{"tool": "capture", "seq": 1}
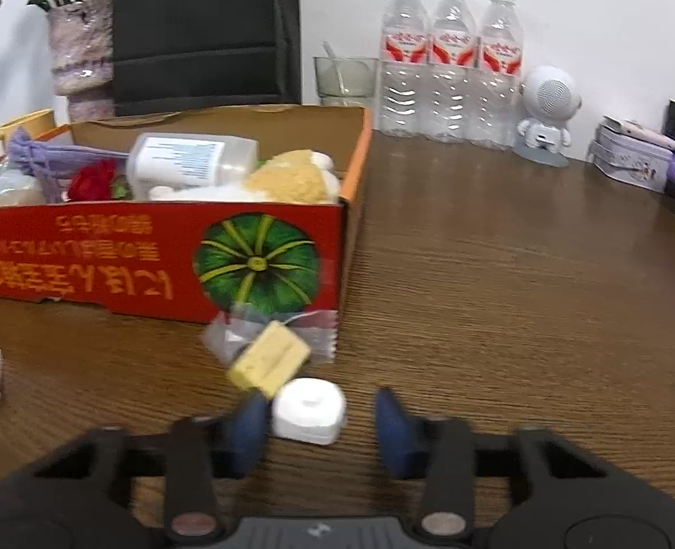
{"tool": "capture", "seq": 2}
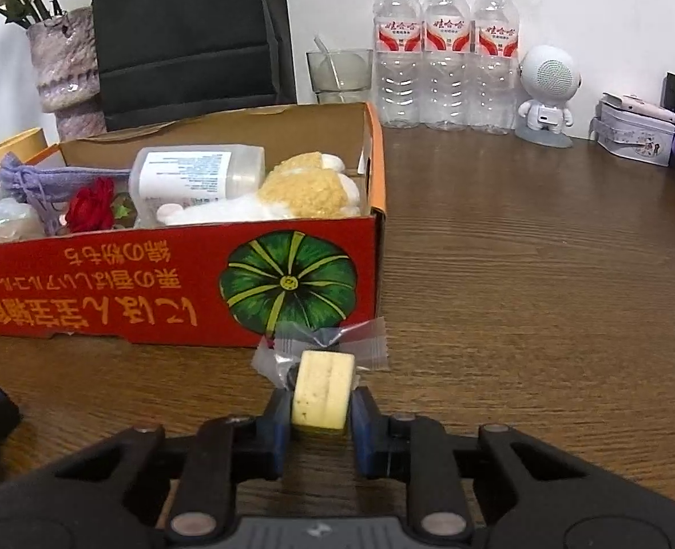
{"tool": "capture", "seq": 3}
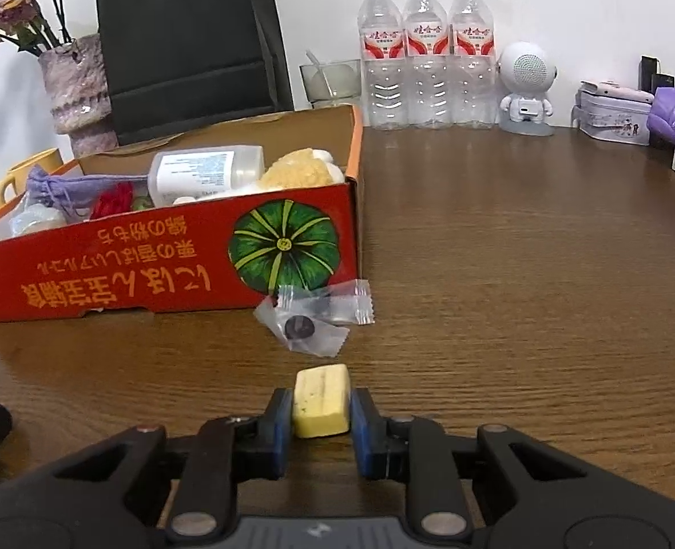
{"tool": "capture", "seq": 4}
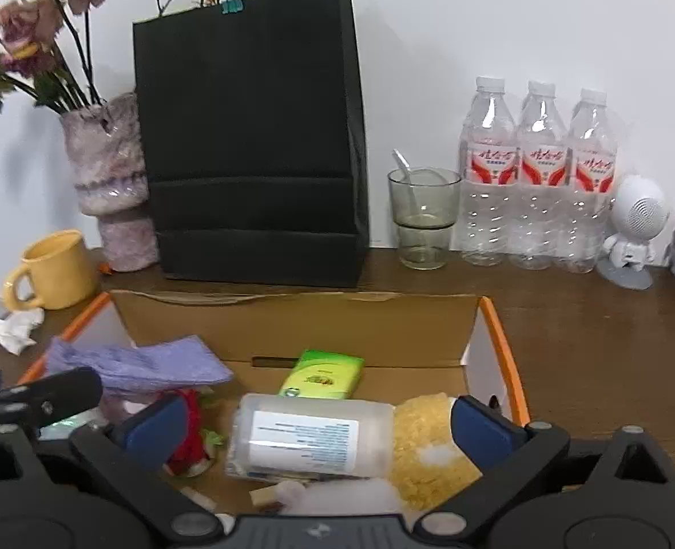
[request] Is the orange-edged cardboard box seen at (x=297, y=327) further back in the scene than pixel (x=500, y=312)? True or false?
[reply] false
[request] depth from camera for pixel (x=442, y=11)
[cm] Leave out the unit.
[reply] 42.0
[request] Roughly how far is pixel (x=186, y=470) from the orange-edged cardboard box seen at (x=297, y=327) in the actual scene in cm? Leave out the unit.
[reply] 14.4
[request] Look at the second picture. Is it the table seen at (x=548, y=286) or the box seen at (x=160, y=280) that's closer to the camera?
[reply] box
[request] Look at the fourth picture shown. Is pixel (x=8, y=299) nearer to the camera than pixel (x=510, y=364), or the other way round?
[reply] pixel (x=510, y=364)
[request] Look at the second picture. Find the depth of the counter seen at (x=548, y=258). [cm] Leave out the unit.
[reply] 26.5
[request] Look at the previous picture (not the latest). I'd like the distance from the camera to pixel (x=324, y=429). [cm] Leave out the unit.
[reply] 14.3
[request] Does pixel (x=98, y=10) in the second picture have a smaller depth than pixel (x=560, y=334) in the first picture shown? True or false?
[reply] false
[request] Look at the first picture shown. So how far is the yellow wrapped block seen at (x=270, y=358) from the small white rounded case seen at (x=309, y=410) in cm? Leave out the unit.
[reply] 2.8
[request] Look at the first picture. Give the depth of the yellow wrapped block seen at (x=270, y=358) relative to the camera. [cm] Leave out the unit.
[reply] 17.3
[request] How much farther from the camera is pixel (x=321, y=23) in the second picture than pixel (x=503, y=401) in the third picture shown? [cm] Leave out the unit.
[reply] 35.6
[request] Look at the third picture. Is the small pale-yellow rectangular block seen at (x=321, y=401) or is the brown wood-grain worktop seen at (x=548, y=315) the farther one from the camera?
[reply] brown wood-grain worktop
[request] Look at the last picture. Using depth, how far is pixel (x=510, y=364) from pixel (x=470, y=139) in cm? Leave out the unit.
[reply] 29.4
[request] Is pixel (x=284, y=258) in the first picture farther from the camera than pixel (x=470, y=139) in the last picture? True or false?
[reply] false
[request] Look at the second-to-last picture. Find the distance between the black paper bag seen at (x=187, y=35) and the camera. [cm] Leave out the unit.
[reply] 48.4
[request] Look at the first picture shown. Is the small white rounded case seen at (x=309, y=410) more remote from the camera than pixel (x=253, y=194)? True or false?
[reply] false
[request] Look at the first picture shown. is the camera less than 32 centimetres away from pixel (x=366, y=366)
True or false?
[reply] true
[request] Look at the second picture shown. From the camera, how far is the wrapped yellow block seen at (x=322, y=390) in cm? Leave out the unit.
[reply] 14.2
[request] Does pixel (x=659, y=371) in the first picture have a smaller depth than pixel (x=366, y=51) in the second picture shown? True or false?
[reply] true
